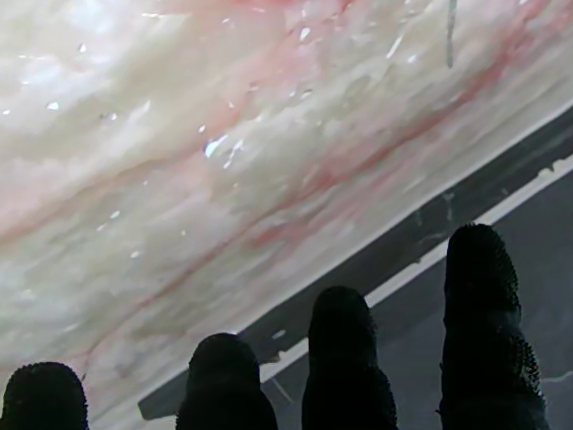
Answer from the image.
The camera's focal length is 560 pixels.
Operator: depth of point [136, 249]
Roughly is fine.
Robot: Looks like 13 inches.
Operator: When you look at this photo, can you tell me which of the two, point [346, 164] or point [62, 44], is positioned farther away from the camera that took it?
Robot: Point [346, 164] is deeper.
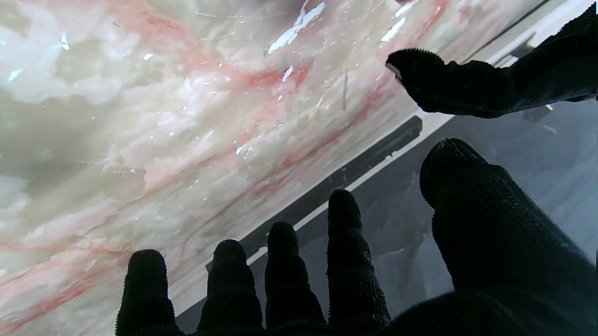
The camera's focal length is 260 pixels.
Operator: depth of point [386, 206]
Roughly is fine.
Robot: Looks like 21 inches.
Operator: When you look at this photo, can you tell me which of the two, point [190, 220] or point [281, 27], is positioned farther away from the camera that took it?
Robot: Point [190, 220] is deeper.
